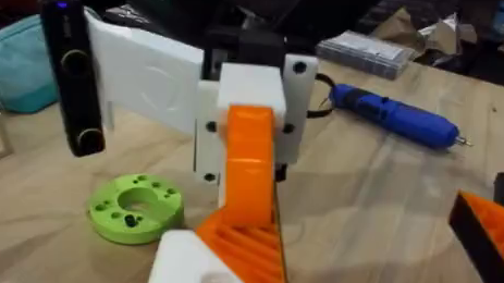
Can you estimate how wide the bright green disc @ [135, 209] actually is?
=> 87 mm.
